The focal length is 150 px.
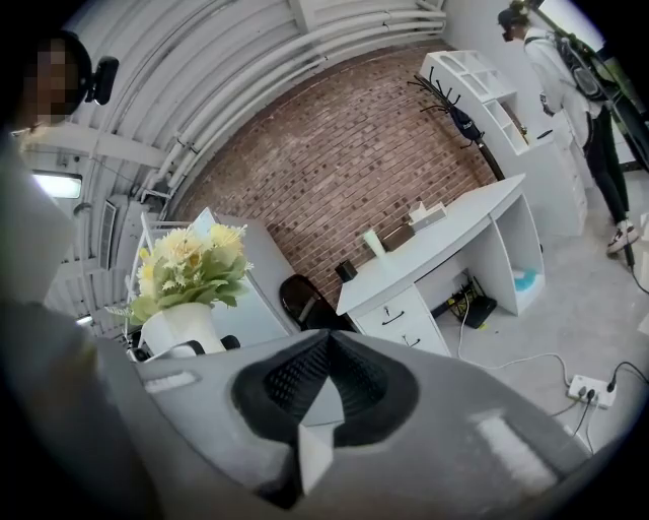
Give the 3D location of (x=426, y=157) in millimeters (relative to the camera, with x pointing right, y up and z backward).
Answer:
(839, 830, -1019)

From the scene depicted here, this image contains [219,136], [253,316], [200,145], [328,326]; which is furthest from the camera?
[219,136]

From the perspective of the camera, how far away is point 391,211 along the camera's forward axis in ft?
3.72

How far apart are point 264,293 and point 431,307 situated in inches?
50.27

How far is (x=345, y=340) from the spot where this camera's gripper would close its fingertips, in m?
0.03

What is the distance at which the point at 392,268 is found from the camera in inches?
29.09

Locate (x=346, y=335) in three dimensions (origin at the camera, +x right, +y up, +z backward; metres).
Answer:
(0.013, -0.052, -0.094)

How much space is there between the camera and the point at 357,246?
121.3 centimetres

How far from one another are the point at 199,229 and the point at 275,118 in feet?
4.28

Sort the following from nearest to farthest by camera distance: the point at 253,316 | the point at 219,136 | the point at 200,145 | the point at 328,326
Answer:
the point at 253,316 < the point at 328,326 < the point at 200,145 < the point at 219,136

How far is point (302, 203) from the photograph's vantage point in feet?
4.04

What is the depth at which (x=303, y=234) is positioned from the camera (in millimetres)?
1265

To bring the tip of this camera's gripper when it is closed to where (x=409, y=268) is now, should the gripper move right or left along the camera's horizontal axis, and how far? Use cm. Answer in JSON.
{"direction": "right", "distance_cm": 36.4}

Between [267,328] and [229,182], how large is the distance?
1438mm

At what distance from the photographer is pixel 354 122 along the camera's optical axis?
106.5 cm

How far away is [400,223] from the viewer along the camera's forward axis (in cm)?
113.6

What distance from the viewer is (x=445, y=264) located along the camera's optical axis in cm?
99.7

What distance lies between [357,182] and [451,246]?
868 millimetres

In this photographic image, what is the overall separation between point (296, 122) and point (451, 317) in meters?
2.17

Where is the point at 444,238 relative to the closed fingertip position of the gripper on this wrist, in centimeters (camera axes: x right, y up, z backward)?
(55.5, 14.0, -49.9)

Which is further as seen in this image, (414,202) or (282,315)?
(414,202)

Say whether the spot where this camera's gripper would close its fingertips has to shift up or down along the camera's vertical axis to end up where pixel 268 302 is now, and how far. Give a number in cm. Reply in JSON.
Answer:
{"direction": "down", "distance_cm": 17.0}

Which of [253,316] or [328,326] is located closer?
[253,316]

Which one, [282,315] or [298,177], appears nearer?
[282,315]

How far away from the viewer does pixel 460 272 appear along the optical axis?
3.200 feet

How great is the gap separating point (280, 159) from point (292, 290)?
1130mm

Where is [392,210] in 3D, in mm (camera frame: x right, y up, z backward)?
(528, 366, -1132)
